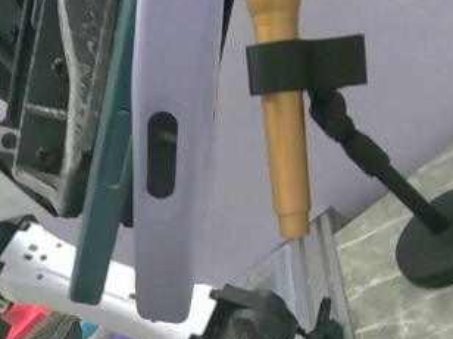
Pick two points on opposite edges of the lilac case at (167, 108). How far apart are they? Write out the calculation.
Real size ≈ 1.4 cm
Endpoints: (132, 105), (213, 112)
Apparent size = √((213 − 132)² + (112 − 105)²) = 81 px
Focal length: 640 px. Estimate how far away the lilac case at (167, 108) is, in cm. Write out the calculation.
Depth = focal length × real size ÷ apparent size = 640 × 1.4 ÷ 81 = 11.1 cm
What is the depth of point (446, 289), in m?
0.561
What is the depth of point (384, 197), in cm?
72.6
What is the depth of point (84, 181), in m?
0.160
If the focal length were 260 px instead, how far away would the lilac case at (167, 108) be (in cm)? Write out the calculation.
Depth = focal length × real size ÷ apparent size = 260 × 1.4 ÷ 81 = 4.5 cm
